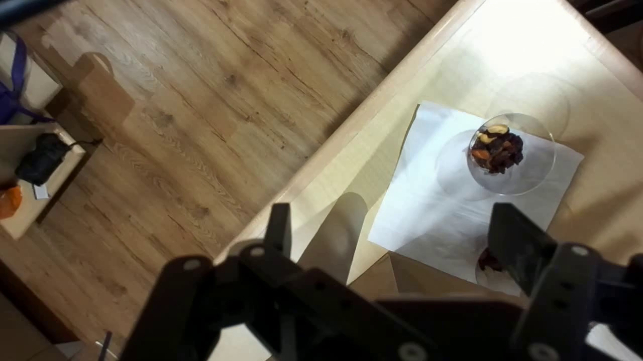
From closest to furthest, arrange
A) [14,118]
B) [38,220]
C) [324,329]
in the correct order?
1. [324,329]
2. [14,118]
3. [38,220]

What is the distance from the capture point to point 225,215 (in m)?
1.408

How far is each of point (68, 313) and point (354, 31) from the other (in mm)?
1712

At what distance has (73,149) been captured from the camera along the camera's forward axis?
1323 mm

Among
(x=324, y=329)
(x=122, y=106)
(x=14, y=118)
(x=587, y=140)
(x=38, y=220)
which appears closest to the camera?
(x=324, y=329)

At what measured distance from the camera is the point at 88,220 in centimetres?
153.9

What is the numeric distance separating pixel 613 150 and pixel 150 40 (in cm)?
143.1

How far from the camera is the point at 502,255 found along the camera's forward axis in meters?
0.150

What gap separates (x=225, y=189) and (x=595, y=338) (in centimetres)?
117.8

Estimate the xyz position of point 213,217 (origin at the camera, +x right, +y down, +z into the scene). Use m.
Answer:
(-0.427, 0.142, 1.422)

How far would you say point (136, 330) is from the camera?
83 mm

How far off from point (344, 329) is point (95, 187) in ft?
5.599

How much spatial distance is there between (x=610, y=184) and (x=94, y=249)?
1750mm

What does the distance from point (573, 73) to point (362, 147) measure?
26.0cm

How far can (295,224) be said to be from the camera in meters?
0.519

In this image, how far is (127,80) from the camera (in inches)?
55.09

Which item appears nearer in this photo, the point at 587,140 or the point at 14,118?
the point at 587,140

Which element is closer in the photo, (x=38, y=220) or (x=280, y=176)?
(x=280, y=176)

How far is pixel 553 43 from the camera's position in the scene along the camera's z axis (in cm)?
43.0

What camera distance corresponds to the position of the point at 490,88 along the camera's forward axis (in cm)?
44.9

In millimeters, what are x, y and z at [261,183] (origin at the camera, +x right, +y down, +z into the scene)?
(-228, 7, 1354)

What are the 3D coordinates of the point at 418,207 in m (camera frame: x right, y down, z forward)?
(0.124, 0.035, 0.483)

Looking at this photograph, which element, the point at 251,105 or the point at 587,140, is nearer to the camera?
the point at 587,140
